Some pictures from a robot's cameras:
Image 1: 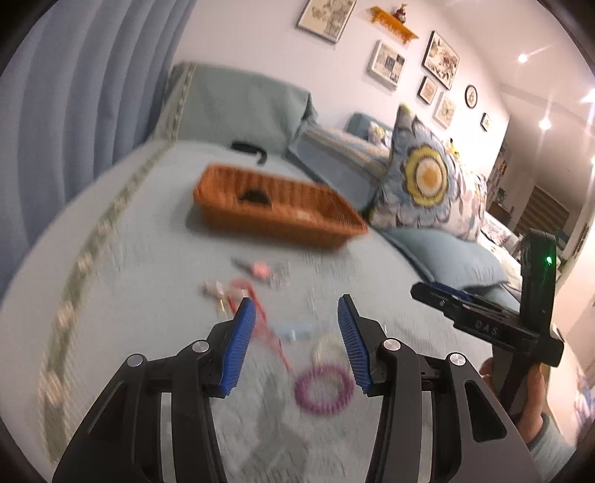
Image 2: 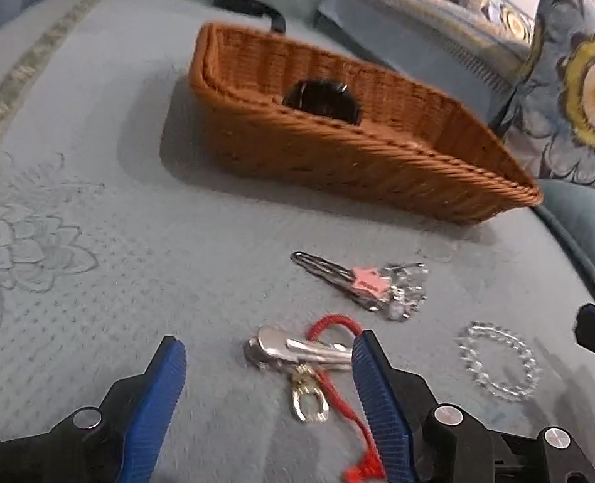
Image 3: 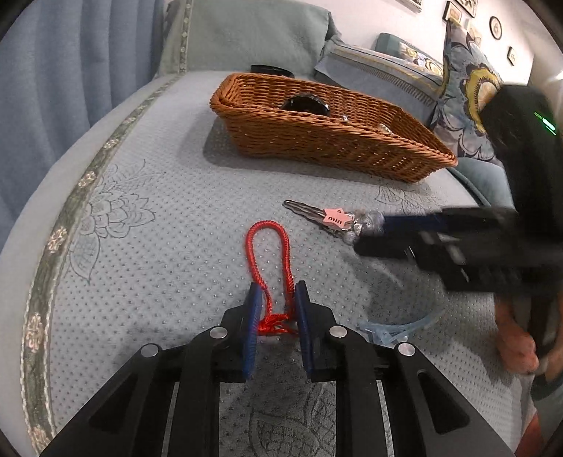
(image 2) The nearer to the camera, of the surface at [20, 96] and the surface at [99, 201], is the surface at [99, 201].
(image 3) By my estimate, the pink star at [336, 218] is 16.8 cm from the camera.
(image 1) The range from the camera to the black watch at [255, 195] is 37.5 cm.
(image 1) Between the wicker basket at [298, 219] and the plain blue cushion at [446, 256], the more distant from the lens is the plain blue cushion.
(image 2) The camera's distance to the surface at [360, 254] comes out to 23.6 cm.
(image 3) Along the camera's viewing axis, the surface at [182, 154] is 21.6 cm out.
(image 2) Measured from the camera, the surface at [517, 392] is 19.5 cm away.
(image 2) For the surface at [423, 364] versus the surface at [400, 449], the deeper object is the surface at [423, 364].
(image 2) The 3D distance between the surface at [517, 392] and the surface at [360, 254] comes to 13.3 cm.
